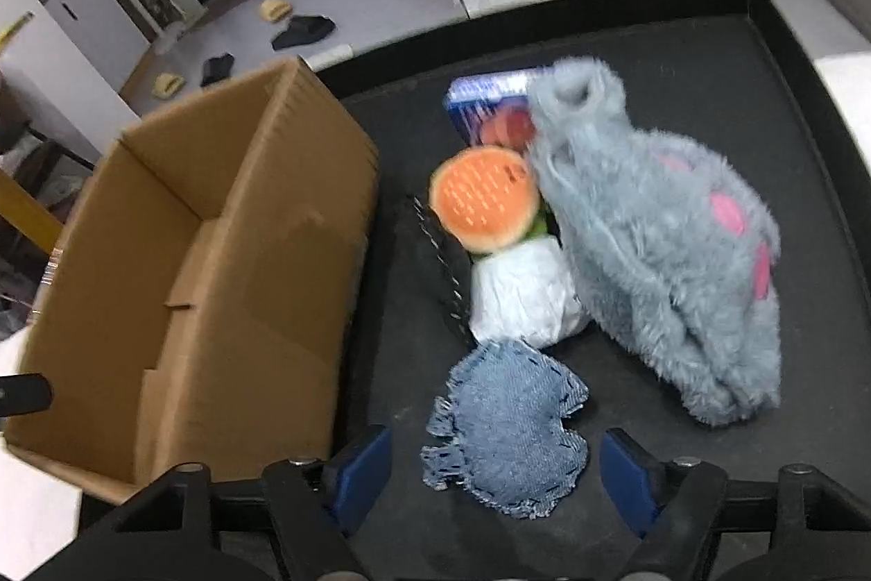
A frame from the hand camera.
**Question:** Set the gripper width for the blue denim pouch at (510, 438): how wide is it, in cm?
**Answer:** Roughly 6.1 centimeters.

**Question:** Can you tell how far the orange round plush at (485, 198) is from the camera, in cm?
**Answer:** 20.9 centimeters, roughly.

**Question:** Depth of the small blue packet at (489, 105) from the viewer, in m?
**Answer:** Around 0.209 meters.

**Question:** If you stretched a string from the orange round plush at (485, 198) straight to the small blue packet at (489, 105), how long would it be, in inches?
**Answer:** Around 1.7 inches.

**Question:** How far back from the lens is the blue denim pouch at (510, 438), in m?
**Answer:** Maybe 0.168 meters.

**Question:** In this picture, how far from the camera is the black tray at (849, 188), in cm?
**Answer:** I'd say 17.8 centimeters.

